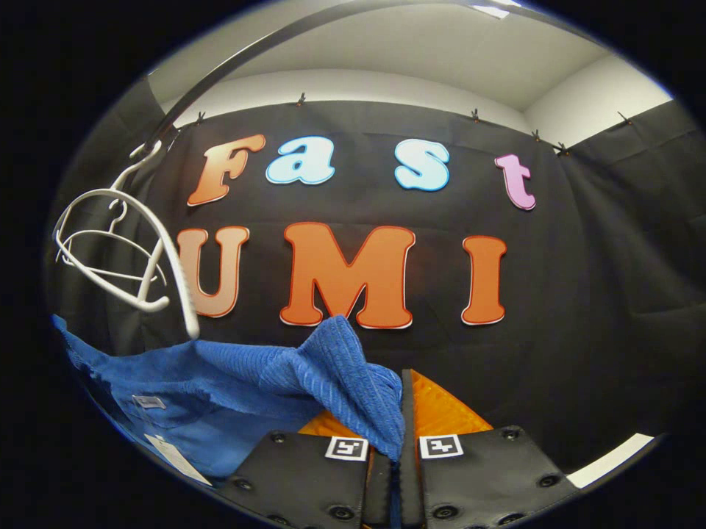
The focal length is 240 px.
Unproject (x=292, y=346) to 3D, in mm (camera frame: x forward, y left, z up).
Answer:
(624, 180, -261)

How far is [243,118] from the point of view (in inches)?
31.69

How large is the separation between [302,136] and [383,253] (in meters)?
0.603

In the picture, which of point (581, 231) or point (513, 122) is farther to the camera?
point (513, 122)

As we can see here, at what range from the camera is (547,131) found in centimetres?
131.1

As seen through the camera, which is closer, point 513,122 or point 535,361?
point 535,361

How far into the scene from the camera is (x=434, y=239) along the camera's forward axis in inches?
26.01

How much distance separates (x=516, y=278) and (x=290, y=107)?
1205 millimetres

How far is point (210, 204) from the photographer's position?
0.710 m

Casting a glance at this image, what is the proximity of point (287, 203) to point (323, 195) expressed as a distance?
0.373 feet

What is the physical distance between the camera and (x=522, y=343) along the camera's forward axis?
0.596 metres

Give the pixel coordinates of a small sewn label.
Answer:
[148,402]

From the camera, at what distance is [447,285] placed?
0.634 metres

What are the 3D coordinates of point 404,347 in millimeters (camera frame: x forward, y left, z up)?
(604, -137, -263)

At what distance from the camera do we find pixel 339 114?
78.9cm

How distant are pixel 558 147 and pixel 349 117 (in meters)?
1.225

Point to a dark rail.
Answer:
(272,40)

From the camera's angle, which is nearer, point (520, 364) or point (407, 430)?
point (407, 430)

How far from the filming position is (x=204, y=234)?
690 millimetres
